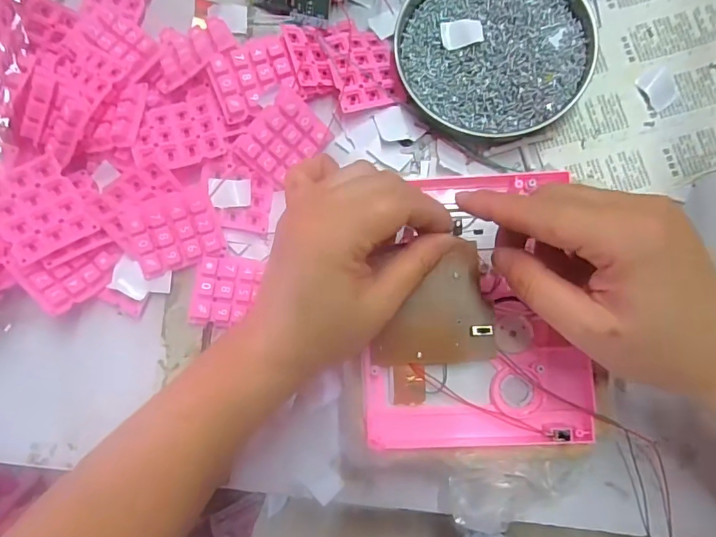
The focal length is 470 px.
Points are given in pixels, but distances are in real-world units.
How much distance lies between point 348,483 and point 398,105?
0.876 ft

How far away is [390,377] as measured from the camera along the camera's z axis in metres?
0.29

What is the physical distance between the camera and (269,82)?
0.34 m

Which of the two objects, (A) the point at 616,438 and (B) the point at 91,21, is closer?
(A) the point at 616,438

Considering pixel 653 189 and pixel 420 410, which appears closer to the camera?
pixel 420 410

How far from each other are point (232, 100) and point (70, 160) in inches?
4.54

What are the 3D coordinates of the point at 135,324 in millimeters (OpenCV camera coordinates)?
(-157, 40, 335)

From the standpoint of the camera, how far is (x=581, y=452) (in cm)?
28.2

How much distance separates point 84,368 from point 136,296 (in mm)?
69

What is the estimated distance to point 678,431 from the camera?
0.986 ft

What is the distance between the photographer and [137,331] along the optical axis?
0.33 m

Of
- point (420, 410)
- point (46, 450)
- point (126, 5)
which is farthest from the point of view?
point (126, 5)

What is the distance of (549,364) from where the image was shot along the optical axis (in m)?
0.29

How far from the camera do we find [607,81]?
34.4cm

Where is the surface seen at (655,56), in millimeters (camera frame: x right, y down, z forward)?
(216, -154, 344)

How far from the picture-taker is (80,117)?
0.30 m

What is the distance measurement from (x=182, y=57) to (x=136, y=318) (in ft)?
0.62

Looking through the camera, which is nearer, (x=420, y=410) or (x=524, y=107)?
(x=420, y=410)

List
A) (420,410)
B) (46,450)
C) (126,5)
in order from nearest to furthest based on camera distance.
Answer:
(420,410), (46,450), (126,5)

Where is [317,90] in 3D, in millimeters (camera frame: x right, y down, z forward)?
(-30, -131, 350)

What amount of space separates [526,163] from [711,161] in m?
0.13

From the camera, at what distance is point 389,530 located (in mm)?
383

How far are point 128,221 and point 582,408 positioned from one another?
308 mm
